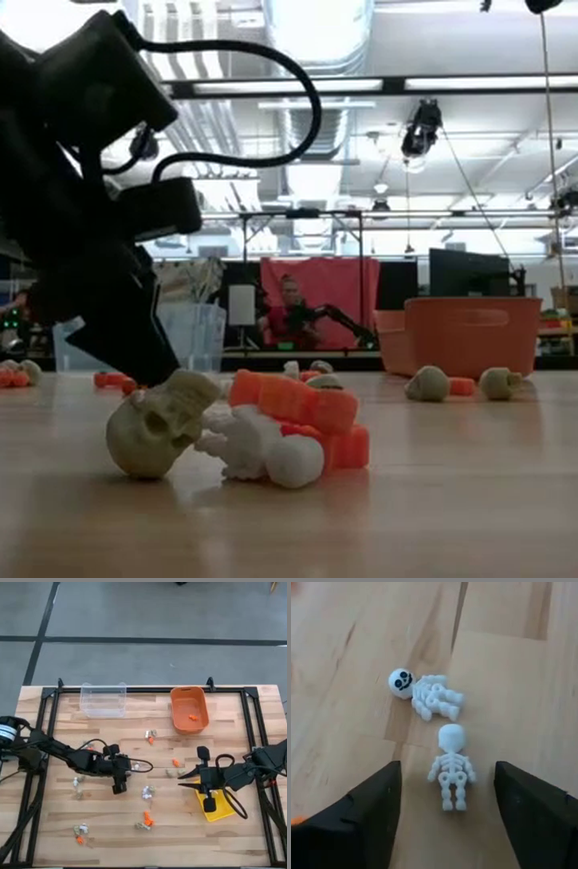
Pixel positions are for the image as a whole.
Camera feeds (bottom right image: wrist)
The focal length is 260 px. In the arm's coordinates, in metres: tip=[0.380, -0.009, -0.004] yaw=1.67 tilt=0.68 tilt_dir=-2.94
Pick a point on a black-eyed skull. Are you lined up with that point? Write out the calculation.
Black-eyed skull: pixel (401, 683)
Where the gripper would land if lowered vertically: (449, 772)
Offset right in the image ≈ -0.020 m
Offset up in the image ≈ 0.038 m
Image right, in the arm's axes = (cos(yaw), sin(yaw)) = (cos(1.67), sin(1.67)) = (-0.099, 0.995)
Image up, in the arm's axes = (-sin(yaw), cos(yaw)) = (-0.995, -0.099)
Move = offset right * image right + offset up * image up = -0.020 * (-0.099, 0.995) + 0.038 * (-0.995, -0.099) = (-0.036, -0.024) m
Goal = tip + move = (0.380, -0.009) + (-0.036, -0.024) = (0.344, -0.033) m
Length of the move = sqrt((-0.036)^2 + (-0.024)^2) = 0.043 m
Lined up (within 0.02 m)? 0.043 >= 0.02, so no
